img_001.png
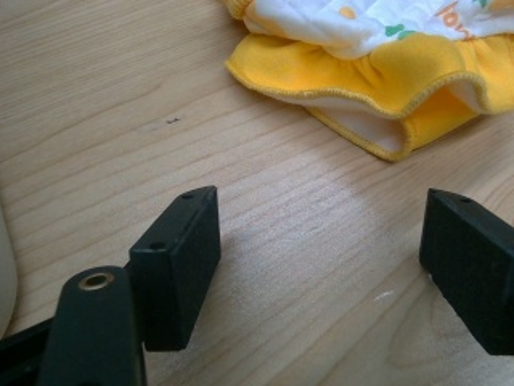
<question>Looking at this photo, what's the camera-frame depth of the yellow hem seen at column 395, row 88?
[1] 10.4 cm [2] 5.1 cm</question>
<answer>1</answer>
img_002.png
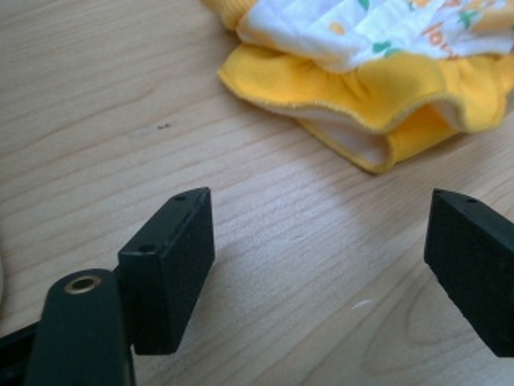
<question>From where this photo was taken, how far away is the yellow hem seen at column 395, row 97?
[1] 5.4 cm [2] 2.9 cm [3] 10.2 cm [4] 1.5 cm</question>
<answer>3</answer>
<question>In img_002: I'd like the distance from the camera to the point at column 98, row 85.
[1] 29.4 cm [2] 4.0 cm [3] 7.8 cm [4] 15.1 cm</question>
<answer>4</answer>
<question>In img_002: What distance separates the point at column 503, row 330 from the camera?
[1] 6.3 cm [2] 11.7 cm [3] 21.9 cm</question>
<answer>1</answer>
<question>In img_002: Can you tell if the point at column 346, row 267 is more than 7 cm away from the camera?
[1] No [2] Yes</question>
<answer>2</answer>
